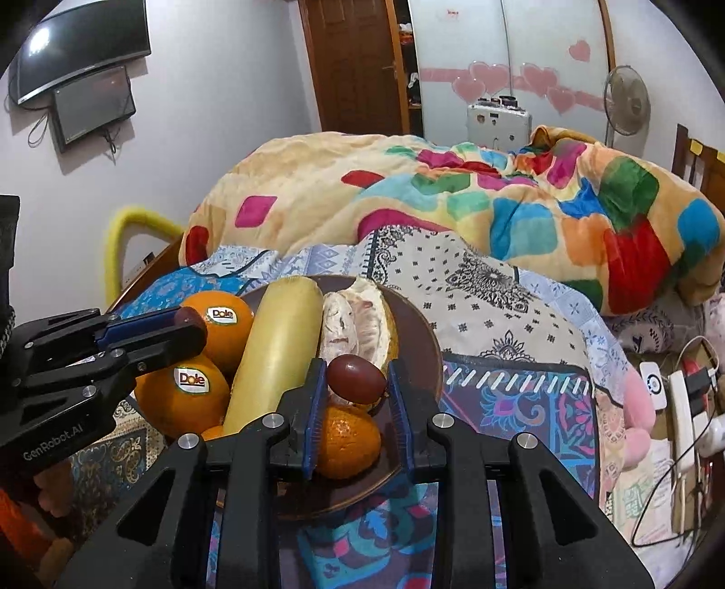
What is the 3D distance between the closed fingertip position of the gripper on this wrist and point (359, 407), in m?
0.01

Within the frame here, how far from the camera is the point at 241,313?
17.7 cm

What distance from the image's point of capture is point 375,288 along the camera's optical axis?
8.13 inches

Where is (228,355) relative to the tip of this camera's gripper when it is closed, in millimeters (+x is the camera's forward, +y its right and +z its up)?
(33, -80, 2)

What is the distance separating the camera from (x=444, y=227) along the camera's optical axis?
37.3 cm

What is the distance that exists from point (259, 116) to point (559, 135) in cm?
190.8

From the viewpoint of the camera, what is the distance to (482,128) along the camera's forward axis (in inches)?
47.27

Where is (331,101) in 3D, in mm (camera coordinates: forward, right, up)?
(2135, -208, 1863)

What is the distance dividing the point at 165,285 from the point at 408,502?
0.38 m

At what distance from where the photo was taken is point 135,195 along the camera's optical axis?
939 millimetres

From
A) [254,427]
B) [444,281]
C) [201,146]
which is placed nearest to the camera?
[254,427]

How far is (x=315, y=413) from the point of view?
0.08m

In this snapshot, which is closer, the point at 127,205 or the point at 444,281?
the point at 444,281

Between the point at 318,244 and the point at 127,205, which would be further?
the point at 127,205

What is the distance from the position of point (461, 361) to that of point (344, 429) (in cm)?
10.3

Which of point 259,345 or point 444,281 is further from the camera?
point 444,281

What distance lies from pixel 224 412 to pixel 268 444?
0.259 feet

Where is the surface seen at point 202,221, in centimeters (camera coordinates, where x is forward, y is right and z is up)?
(61.3, -38.1, 19.9)

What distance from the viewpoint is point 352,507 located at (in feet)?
0.38

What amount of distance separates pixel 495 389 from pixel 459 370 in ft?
0.09

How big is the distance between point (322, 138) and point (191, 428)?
34.91 inches

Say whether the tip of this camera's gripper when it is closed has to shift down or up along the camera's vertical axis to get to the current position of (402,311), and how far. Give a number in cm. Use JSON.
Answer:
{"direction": "up", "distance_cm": 2.9}

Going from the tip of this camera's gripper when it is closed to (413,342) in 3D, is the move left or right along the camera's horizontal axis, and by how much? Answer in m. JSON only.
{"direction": "right", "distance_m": 0.036}

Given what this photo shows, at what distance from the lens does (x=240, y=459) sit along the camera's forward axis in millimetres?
60

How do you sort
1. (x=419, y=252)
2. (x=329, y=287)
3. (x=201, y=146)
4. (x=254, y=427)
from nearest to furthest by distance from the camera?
(x=254, y=427) < (x=329, y=287) < (x=419, y=252) < (x=201, y=146)

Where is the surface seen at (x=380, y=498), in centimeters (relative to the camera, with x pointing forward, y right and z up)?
(11.9, 1.4, -10.3)

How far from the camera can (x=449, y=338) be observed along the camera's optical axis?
0.19m
